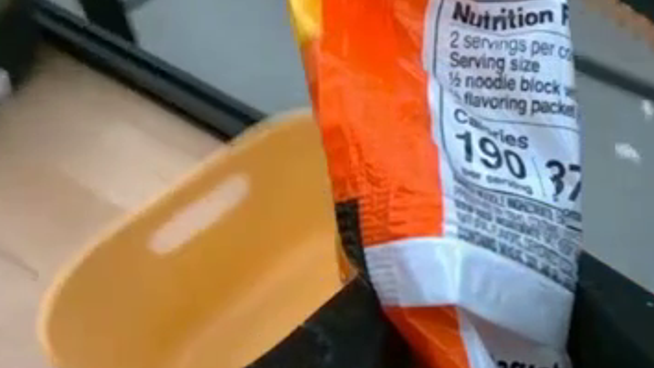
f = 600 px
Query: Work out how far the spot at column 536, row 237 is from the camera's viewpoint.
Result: About 0.078 metres from the camera.
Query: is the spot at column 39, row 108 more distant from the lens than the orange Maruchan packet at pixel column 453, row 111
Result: Yes.
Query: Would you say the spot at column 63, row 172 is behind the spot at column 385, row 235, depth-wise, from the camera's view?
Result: Yes.
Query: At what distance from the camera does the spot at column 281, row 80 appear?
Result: It's 1.599 metres away.
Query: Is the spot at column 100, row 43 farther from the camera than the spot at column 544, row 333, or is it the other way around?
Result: I think the spot at column 100, row 43.
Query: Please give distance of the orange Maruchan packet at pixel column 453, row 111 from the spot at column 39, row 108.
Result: Roughly 0.362 metres in a straight line.
